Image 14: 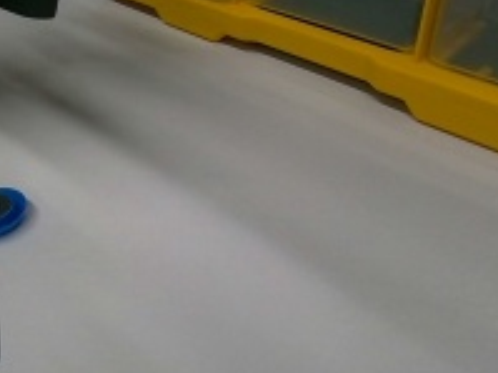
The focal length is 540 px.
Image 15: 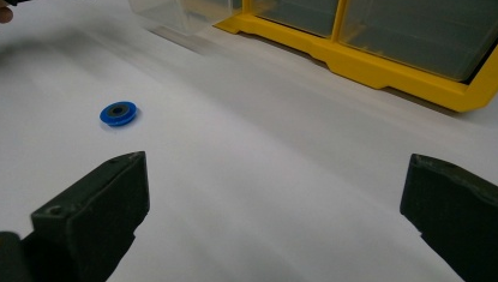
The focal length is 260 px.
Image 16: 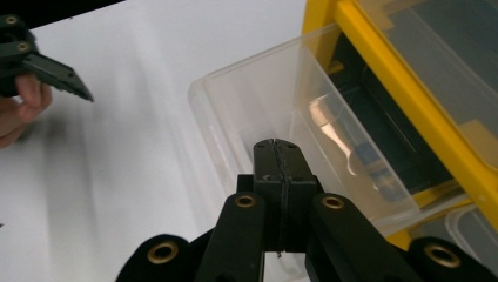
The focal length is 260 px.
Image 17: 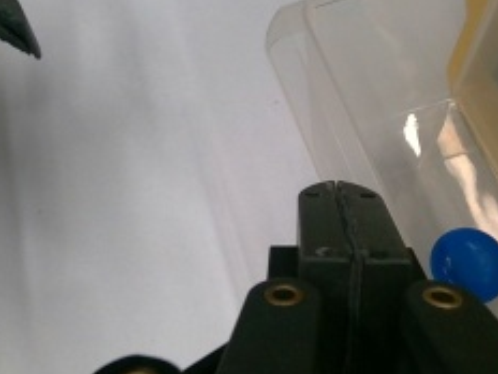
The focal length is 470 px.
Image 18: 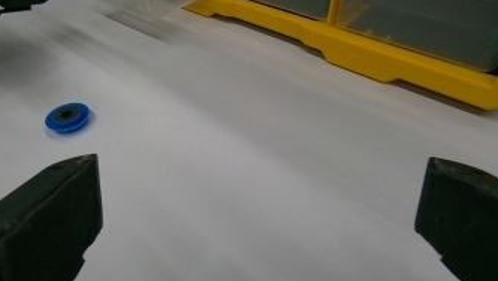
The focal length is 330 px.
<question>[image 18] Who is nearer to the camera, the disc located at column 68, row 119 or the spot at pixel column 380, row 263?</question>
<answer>spot at pixel column 380, row 263</answer>
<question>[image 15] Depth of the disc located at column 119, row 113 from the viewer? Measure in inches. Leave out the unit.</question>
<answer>8.6</answer>
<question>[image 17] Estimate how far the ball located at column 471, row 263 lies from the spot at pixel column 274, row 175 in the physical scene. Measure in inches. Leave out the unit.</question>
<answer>3.8</answer>
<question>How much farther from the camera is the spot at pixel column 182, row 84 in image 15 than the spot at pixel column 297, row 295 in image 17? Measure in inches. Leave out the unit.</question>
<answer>7.3</answer>
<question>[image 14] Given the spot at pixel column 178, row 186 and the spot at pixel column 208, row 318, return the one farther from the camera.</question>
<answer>spot at pixel column 178, row 186</answer>
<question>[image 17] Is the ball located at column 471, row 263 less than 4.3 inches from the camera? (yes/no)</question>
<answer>No.</answer>
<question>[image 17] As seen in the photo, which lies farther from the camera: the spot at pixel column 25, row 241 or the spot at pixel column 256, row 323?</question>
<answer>spot at pixel column 25, row 241</answer>
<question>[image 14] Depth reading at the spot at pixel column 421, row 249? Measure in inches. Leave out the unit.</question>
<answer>8.5</answer>
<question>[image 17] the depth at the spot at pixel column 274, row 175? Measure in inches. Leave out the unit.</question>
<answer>8.7</answer>
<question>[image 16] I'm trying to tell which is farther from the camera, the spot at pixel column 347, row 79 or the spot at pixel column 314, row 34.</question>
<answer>spot at pixel column 347, row 79</answer>
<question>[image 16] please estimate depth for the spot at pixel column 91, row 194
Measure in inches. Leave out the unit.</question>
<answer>9.2</answer>
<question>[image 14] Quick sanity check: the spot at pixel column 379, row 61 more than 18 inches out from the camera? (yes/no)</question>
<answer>No.</answer>
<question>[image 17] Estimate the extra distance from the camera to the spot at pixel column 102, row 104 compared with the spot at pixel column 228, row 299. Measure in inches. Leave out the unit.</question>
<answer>1.8</answer>
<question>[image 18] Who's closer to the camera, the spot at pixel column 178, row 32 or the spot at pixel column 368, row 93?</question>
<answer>spot at pixel column 368, row 93</answer>
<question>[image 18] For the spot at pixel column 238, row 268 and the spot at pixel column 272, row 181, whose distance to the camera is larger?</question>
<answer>spot at pixel column 272, row 181</answer>
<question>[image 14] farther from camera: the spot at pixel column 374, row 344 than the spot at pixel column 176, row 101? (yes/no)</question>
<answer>No.</answer>
